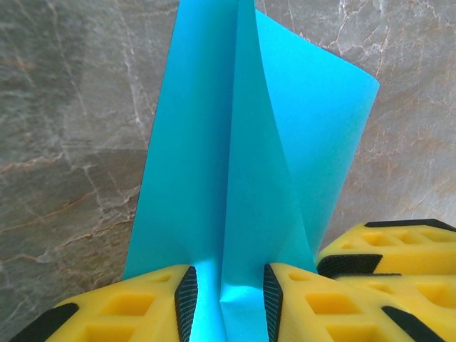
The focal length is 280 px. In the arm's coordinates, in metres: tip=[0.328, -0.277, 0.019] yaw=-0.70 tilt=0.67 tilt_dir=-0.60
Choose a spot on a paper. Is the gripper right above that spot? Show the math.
Paper: pixel (261, 114)
Going straight down, the gripper lands at: (224, 271)
Gap right in the picture ≈ 0.014 m
Gap up in the picture ≈ 0.051 m
Picture right, in the arm's axes = (cos(yaw), sin(yaw)) = (cos(-0.70), sin(-0.70)) = (0.765, -0.644)
Picture up, in the arm's axes = (-sin(yaw), cos(yaw)) = (0.644, 0.765)
Move = gap right * picture right + gap up * picture up = 0.014 * (0.765, -0.644) + 0.051 * (0.644, 0.765) = (0.044, 0.030) m
New position = tip + move = (0.328, -0.277) + (0.044, 0.030) = (0.372, -0.247) m
Distance to move = sqrt(0.044^2 + 0.030^2) = 0.053 m
Lined up (within 0.02 m)? 0.053 >= 0.02, so no
